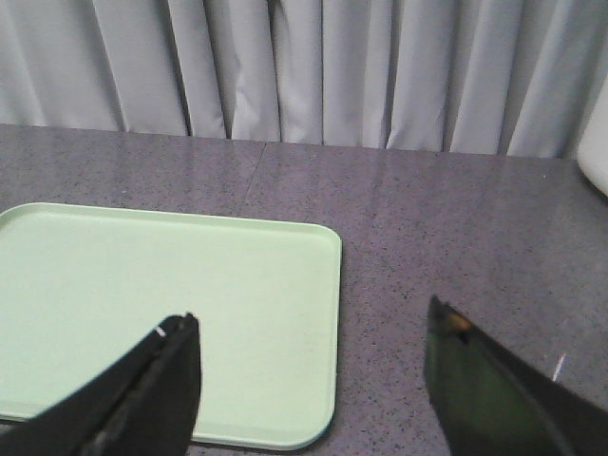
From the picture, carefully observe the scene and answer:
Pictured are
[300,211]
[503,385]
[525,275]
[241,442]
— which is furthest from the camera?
[300,211]

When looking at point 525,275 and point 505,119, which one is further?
point 505,119

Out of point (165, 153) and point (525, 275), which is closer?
point (525, 275)

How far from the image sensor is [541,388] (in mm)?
76

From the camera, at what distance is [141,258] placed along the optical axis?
1.560 ft

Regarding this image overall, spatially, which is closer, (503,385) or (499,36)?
(503,385)

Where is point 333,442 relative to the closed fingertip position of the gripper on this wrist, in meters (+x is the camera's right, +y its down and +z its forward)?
(0.019, 0.119, 0.200)

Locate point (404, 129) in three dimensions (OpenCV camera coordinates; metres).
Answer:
(0.158, -0.134, 0.717)

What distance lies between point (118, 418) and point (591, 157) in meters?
0.680

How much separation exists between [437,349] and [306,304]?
0.326 m

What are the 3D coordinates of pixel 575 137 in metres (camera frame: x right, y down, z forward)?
(0.413, -0.120, 0.711)

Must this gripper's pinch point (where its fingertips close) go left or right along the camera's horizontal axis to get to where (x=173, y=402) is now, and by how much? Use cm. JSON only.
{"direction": "left", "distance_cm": 2.9}

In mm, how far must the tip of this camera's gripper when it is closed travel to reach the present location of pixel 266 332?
289

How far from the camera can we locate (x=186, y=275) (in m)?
0.456

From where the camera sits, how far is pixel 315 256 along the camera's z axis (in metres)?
0.488

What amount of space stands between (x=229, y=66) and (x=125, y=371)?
68.3cm

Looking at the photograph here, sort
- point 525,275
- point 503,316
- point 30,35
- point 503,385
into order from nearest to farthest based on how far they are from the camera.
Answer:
point 503,385, point 503,316, point 525,275, point 30,35

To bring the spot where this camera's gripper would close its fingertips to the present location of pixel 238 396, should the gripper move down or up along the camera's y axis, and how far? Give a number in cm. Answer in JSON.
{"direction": "down", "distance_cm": 9.9}

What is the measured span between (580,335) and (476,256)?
0.407ft

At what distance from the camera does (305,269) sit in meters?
0.469

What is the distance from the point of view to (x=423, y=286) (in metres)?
0.456

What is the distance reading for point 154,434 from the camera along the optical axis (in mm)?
87

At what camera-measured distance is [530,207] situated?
23.30 inches

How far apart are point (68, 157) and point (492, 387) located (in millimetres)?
712

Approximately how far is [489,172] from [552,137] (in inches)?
4.95

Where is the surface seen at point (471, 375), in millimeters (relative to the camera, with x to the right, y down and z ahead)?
(32, 29, 88)

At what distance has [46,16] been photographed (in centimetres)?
68.1
